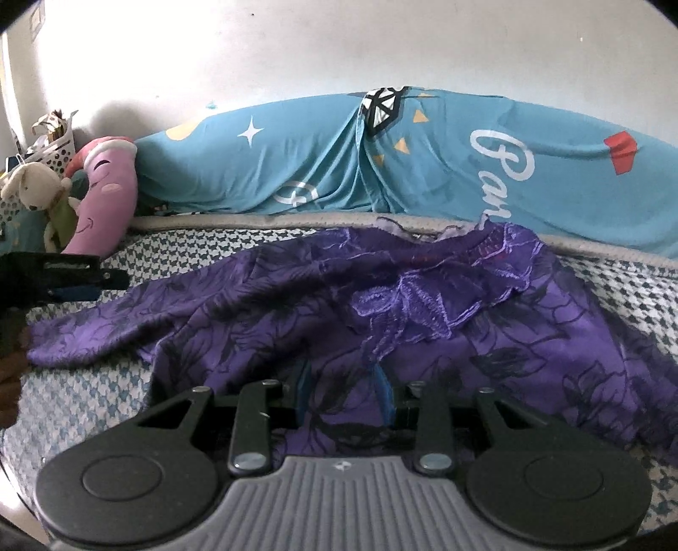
- Calculate the distance from the bed located at (x=212, y=250) to the surface at (x=415, y=93). Reply in plain English.
- Estimated: 35.2 centimetres.
- The surface at (x=579, y=160) — depth? Reply in plain English.
- I'd say 27.9 centimetres.
- In the actual world, the surface at (x=591, y=258) is how far from the surface at (x=295, y=303)? Reply in plain English.
- 35.9 centimetres
- For this image, determine the depth of the surface at (x=415, y=93). Reply in plain English.
- It's roughly 34.3 centimetres from the lens.
- From the camera, how far is the bed located at (x=212, y=250)? Reply in plain English.
- 42.5 centimetres, roughly.
- How far into the scene is the surface at (x=591, y=258), counting from the camera? Reply in plain English.
- I'd say 30.3 centimetres.
